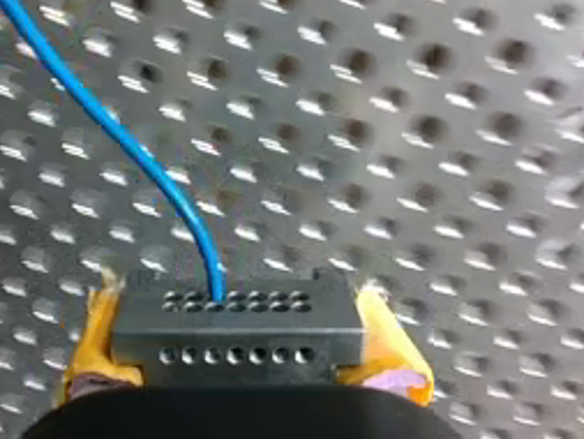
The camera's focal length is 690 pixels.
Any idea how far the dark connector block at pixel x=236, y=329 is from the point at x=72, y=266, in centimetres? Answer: 13.1 centimeters.
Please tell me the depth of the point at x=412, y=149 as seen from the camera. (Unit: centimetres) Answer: 20.4 centimeters.
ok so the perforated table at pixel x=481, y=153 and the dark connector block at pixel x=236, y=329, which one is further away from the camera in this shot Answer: The perforated table.
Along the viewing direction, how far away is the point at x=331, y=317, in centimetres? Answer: 11.5 centimeters.
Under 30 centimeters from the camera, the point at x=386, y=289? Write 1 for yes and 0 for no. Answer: 1
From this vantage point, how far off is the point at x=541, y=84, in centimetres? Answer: 19.5 centimeters.
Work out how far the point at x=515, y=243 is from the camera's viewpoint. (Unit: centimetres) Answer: 21.6 centimeters.
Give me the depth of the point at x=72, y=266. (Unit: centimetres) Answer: 22.5 centimeters.
